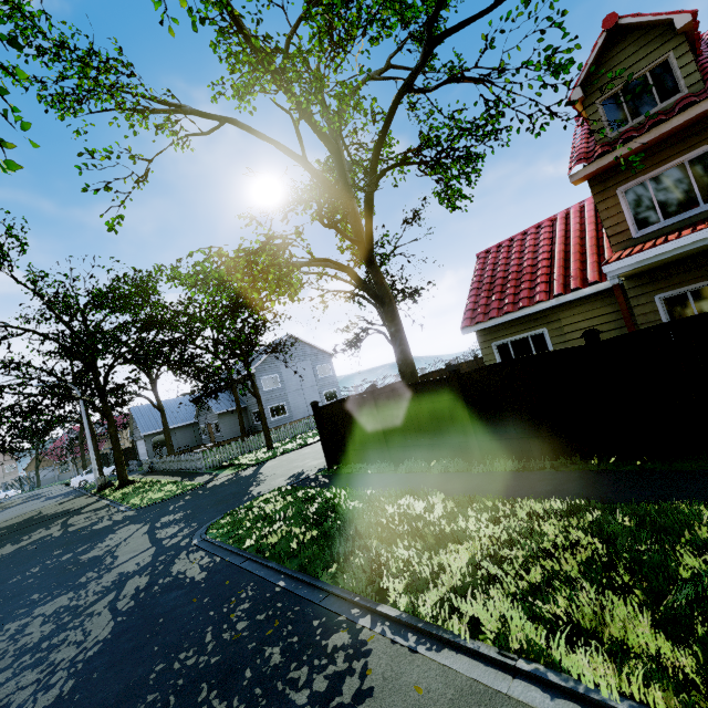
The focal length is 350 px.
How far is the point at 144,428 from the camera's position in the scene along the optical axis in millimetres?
38156

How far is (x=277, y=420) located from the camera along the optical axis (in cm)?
3538

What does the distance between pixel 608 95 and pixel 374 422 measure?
10.7m

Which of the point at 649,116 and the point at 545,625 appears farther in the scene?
the point at 649,116

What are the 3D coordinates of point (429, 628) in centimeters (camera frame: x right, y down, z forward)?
(76, 274, 353)

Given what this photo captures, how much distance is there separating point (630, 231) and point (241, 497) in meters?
13.7

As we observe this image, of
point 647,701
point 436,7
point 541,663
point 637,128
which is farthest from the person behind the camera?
point 637,128

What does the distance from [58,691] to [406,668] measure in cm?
426

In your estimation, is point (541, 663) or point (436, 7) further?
point (436, 7)

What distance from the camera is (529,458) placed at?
7176mm

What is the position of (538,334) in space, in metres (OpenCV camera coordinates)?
(6.37, -0.67, 12.24)

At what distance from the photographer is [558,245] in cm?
1253

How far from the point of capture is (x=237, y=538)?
771 centimetres

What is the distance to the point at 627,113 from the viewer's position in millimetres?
9078

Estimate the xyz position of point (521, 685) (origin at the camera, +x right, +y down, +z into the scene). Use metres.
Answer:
(1.30, 2.58, 2.75)

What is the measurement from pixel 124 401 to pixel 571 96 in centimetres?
3347

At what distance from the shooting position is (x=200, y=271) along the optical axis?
11.2 meters

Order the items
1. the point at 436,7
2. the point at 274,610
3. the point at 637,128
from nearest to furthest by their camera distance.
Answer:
the point at 274,610, the point at 436,7, the point at 637,128

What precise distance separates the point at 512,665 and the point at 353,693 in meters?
1.37

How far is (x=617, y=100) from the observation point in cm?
810

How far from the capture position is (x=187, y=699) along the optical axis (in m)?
3.52

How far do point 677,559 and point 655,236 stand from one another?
8.71 meters

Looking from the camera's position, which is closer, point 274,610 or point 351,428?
point 274,610
